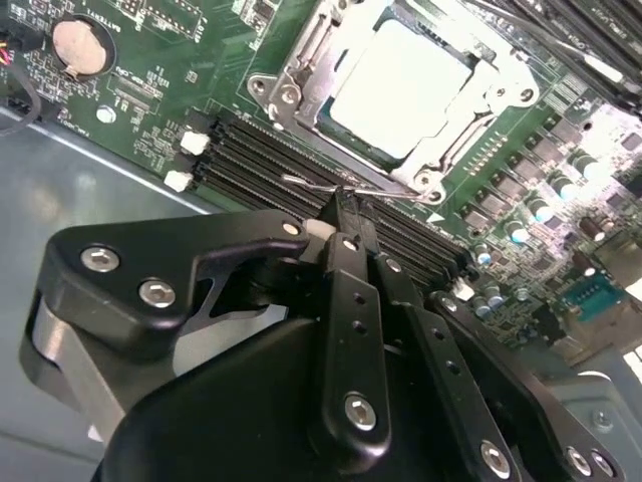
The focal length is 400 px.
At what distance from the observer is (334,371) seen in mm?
68

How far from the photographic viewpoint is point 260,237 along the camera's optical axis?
0.100 metres

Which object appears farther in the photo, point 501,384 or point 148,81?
point 148,81

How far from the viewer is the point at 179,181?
6.77 inches

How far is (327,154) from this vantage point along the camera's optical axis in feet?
0.586

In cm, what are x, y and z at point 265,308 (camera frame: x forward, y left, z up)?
(11.0, 1.5, -1.9)

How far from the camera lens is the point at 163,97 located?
0.168 m

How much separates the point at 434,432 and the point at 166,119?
0.160m

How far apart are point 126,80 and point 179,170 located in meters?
0.042

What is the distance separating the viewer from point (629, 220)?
19.1cm

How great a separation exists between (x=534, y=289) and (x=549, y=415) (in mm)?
151

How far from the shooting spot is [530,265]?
0.690ft

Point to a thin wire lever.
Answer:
(331, 187)

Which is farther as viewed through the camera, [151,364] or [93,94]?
[93,94]

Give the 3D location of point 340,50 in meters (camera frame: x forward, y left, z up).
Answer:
(0.148, -0.008, 0.070)

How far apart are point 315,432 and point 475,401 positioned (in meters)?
0.035

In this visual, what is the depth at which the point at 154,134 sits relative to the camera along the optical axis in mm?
178

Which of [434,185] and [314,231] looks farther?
[434,185]
